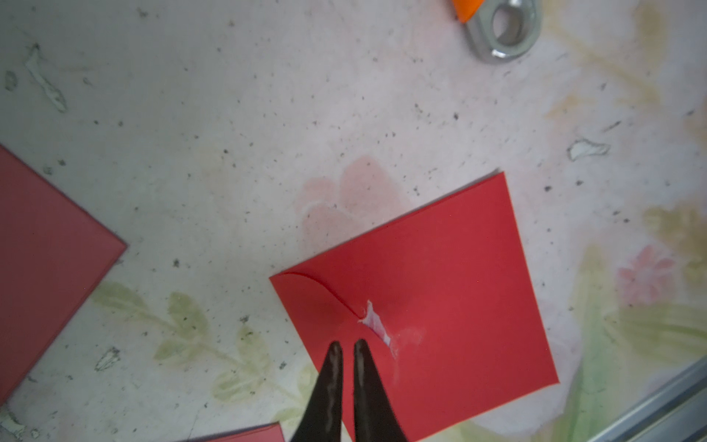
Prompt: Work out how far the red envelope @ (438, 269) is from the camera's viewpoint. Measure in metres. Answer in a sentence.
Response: The red envelope @ (438, 269) sits 0.114 meters from the camera.

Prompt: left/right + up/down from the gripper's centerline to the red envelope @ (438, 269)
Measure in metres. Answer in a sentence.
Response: To line the gripper up with the red envelope @ (438, 269), it should move 0.041 meters right and 0.016 meters up.

